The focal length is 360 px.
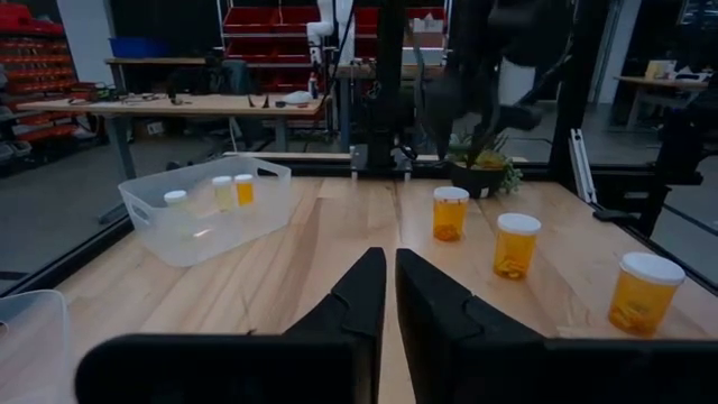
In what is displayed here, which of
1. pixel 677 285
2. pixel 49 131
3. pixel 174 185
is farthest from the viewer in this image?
pixel 49 131

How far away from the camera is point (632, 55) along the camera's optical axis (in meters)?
4.886

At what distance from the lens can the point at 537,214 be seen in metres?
0.592

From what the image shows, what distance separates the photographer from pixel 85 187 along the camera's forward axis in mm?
3301

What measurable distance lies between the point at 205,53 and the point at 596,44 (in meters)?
5.303

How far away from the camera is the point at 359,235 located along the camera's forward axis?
52.0 cm

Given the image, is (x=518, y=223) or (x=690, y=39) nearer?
(x=518, y=223)

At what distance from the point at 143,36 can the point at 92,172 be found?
7.182 feet

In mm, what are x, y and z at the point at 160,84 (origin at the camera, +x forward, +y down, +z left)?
(4948, -1647, 2759)

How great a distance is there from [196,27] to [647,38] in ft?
19.648

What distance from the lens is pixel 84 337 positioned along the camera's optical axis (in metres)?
0.326

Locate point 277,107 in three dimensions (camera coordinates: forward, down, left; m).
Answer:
(2.231, -0.599, 0.518)

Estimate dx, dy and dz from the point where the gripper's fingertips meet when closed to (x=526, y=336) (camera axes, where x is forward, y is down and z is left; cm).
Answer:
(-5.2, 0.2, -1.6)

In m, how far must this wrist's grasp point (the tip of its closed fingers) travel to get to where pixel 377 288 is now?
0.032

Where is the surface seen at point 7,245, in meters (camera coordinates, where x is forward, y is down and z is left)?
(2.345, 0.265, 2.311)

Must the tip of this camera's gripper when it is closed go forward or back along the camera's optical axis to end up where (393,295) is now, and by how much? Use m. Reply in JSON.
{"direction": "forward", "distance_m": 0.281}

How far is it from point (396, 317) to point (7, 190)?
436.3 centimetres

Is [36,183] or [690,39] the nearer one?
[36,183]

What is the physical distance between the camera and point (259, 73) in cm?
489.9

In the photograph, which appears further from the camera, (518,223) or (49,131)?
(49,131)

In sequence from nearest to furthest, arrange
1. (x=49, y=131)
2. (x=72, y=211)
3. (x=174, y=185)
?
(x=174, y=185), (x=72, y=211), (x=49, y=131)

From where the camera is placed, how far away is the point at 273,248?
483mm

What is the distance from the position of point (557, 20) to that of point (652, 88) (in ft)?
18.637

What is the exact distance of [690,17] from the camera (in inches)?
174.56

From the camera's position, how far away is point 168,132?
15.961 ft

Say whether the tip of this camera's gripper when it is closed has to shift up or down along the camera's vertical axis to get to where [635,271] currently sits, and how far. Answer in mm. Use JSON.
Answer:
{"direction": "down", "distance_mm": 41}

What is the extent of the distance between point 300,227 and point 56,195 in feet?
11.952
